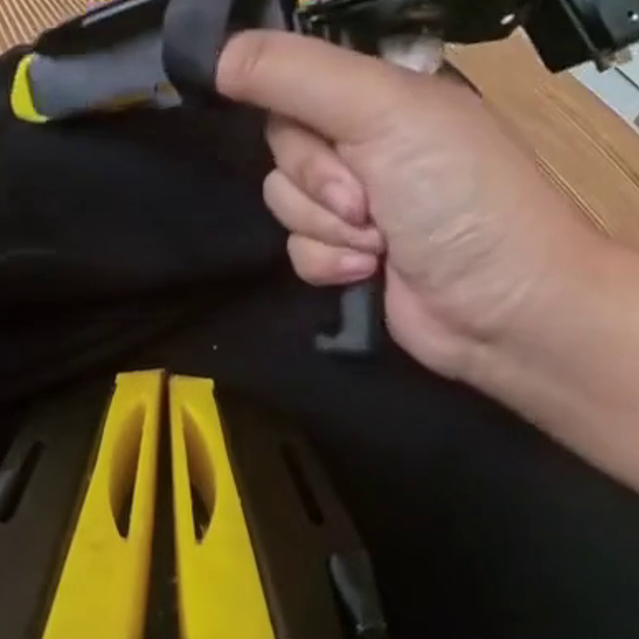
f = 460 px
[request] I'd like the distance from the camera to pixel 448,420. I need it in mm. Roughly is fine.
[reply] Roughly 246 millimeters
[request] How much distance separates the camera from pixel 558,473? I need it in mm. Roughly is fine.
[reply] Roughly 263 millimeters
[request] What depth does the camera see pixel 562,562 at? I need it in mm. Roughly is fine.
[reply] Roughly 230 millimeters
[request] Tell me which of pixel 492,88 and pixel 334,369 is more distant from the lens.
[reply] Pixel 492,88
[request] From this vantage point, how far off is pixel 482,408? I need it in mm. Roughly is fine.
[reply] Roughly 260 millimeters
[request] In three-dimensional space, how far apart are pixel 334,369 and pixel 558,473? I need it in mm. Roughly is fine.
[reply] Roughly 158 millimeters
